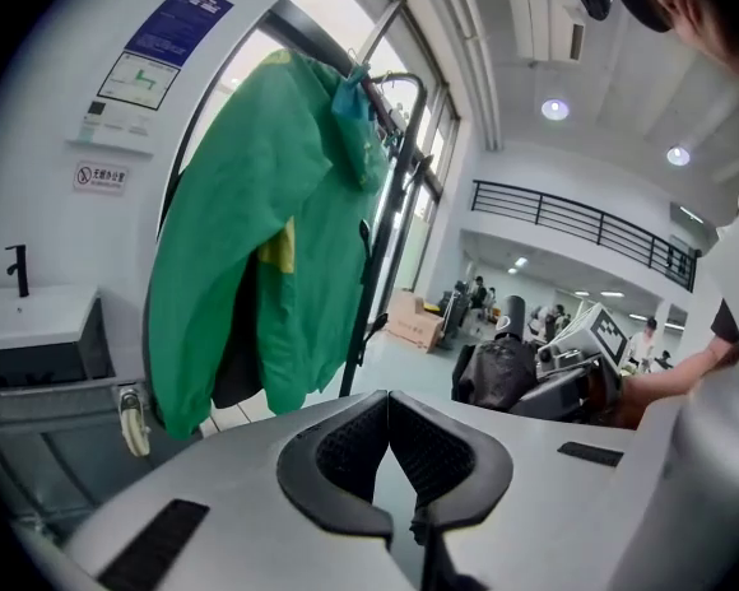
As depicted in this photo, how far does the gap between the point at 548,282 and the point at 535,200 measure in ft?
6.864

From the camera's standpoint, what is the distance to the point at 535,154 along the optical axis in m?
3.027

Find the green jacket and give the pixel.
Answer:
(302, 322)

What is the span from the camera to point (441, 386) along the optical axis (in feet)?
6.179

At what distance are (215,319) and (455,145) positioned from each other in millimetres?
4681

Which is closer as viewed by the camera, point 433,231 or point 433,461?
point 433,461

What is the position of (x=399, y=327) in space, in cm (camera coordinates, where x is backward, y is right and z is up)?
(-286.9, 45.3, -49.6)

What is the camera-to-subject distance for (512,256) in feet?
13.129

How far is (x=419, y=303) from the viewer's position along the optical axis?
113.50 inches

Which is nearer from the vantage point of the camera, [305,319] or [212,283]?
[212,283]

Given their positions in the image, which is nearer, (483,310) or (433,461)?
(433,461)

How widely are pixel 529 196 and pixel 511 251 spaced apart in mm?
1359

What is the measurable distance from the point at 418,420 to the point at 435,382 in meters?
2.180

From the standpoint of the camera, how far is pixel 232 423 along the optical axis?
2.712 ft

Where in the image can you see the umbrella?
[498,370]

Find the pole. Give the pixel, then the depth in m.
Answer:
(376, 271), 0.327 m

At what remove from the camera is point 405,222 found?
272.1 centimetres

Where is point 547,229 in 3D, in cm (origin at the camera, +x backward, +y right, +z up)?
(-309.4, 381.9, 145.0)

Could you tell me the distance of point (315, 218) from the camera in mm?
336

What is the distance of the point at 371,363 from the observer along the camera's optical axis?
2.003 meters
